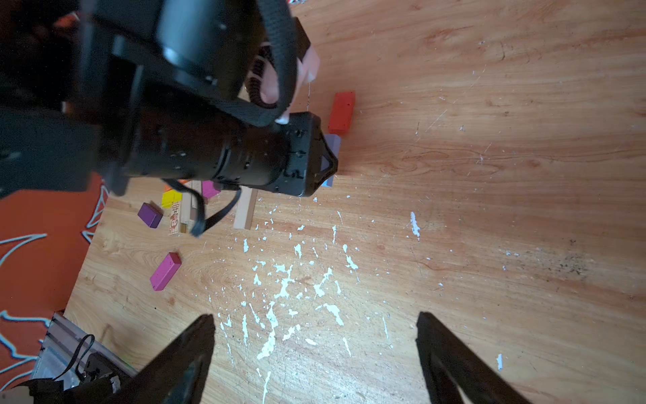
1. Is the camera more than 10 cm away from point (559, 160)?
Yes.
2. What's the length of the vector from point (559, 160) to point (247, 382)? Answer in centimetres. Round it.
Around 45 cm.
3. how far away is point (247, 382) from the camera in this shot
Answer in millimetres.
Around 308 mm.
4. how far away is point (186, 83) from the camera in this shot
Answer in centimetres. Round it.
Around 11 cm.
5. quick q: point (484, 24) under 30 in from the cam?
Yes.
